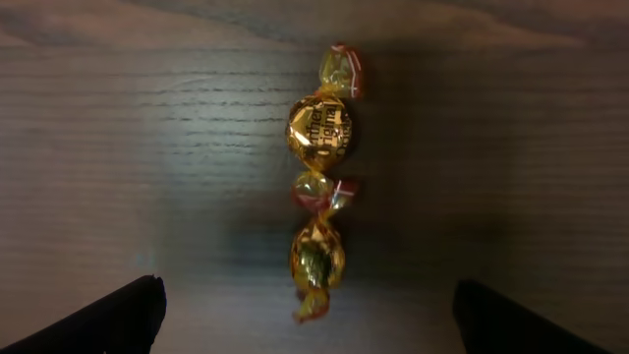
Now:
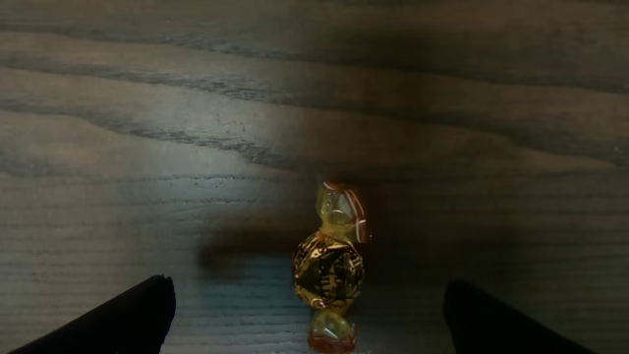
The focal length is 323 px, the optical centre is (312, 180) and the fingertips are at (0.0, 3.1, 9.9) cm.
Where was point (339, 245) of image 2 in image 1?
[333, 102]
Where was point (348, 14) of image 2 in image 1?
out of view
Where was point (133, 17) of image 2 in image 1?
out of view
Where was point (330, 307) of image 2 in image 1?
[315, 159]
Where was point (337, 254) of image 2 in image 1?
[330, 109]
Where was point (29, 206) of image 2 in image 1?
[52, 75]
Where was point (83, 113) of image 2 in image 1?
out of view
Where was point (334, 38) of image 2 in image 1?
out of view
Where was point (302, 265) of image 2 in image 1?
[297, 113]
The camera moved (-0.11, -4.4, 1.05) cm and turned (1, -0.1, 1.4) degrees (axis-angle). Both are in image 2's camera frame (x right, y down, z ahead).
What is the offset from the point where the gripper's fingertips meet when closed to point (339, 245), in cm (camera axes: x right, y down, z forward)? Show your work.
Match in image 1: (333, 102)
Lens distortion: small
Corrected for the turn = (333, 102) rotated by (-1, 0.1, -1.4) degrees = (332, 107)
Parallax in y = 107 - 245 = -138 px
Pixels from centre = 107 - 180 = -73 px
Depth = (focal length × move down - pixels from centre × move ahead) / parallax = (323 × (-4.4) - (-73) × 1.05) / (-138) = (-1421.2 - (-76.65)) / (-138) = -1344.55 / (-138) = 9.7 cm
Right of the camera = (x - centre x) × depth / focal length = (339 - 312) × 9.7 / 323 = 0.8 cm
Down from the camera = (y - centre y) × depth / focal length = (245 - 180) × 9.7 / 323 = 2.0 cm
From the fingertips = (right, down, depth) - fingertips = (0.8, 2.0, 9.7) - (0.0, 3.1, 9.9) = (0.8, -1.1, -0.2) cm
Between the fingers? maybe
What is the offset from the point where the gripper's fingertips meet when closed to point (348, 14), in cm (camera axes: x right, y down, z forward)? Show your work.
Match in image 1: out of view, so can't triangulate
Depth by eye ≈ 9.8 cm
Right of the camera = (x - centre x) × depth / focal length = (348 - 312) × 9.8 / 323 = 1.1 cm
Down from the camera = (y - centre y) × depth / focal length = (14 - 180) × 9.8 / 323 = -5.0 cm
From the fingertips = (right, down, depth) - fingertips = (1.1, -5.0, 9.8) - (0.0, 3.1, 9.9) = (1.1, -8.1, -0.1) cm
Between the fingers? no
